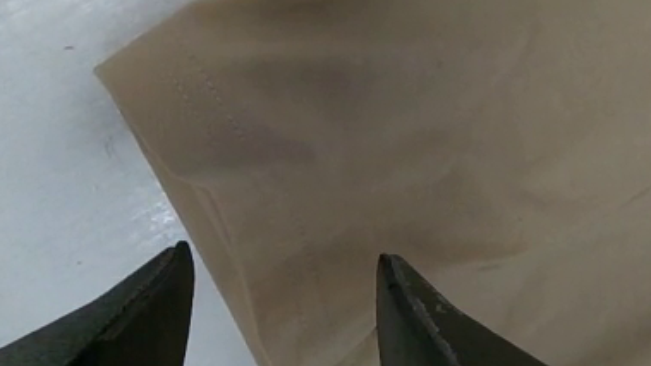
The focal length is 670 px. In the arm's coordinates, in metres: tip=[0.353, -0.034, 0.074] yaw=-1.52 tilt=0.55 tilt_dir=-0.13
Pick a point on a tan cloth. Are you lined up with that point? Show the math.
Tan cloth: pixel (543, 95)
Going straight down, the gripper lands at: (271, 180)
Gap right in the image ≈ 0.085 m
Gap up in the image ≈ 0.023 m
Image right, in the arm's axes = (cos(yaw), sin(yaw)) = (cos(-1.52), sin(-1.52)) = (0.051, -0.999)
Image up, in the arm's axes = (-sin(yaw), cos(yaw)) = (0.999, 0.051)
Move = gap right × image right + gap up × image up = 0.085 × (0.051, -0.999) + 0.023 × (0.999, 0.051) = (0.027, -0.084) m
Goal = tip + move = (0.353, -0.034) + (0.027, -0.084) = (0.380, -0.118) m
Distance to move = √(0.027² + (-0.084)²) = 0.088 m
Lined up (within 0.02 m)? 0.088 ≥ 0.02, so no
